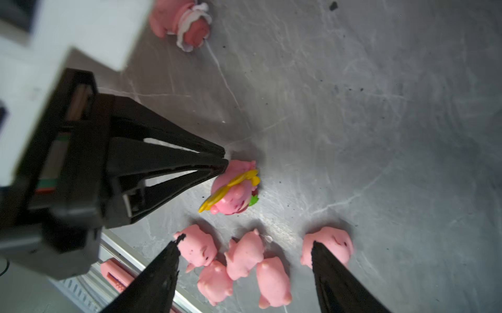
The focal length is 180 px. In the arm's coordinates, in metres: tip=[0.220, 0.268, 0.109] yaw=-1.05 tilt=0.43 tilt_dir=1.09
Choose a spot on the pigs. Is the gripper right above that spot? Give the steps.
Pigs: at (244, 257)
Where the gripper would land: (265, 192)
Offset right in the picture ~ -0.016 m
Offset up in the picture ~ -0.054 m
Picture right, in the arm's axes = (cos(yaw), sin(yaw)) = (cos(-1.05), sin(-1.05)) = (0.498, -0.867)
Picture up, in the arm's axes = (-sin(yaw), cos(yaw)) = (0.867, 0.498)
Move = offset right * picture right + offset up * picture up = -0.016 * (0.498, -0.867) + (-0.054) * (0.867, 0.498) = (-0.055, -0.013) m
Goal = tip + move = (0.220, 0.268) + (-0.055, -0.013) = (0.165, 0.255) m
Distance to move = sqrt((-0.055)**2 + (-0.013)**2) = 0.057 m
Lined up (within 0.02 m)? 0.057 >= 0.02, so no
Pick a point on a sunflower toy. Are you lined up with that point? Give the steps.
Sunflower toy: at (233, 190)
Where the gripper would land: (265, 192)
Offset right in the picture ~ -0.023 m
Offset up in the picture ~ 0.013 m
Picture right, in the arm's axes = (cos(yaw), sin(yaw)) = (cos(-1.05), sin(-1.05)) = (0.498, -0.867)
Picture up, in the arm's axes = (-sin(yaw), cos(yaw)) = (0.867, 0.498)
Move = offset right * picture right + offset up * picture up = -0.023 * (0.498, -0.867) + 0.013 * (0.867, 0.498) = (0.000, 0.026) m
Goal = tip + move = (0.220, 0.268) + (0.000, 0.026) = (0.220, 0.294) m
Distance to move = sqrt(0.000**2 + 0.026**2) = 0.026 m
Lined up (within 0.02 m)? 0.026 >= 0.02, so no
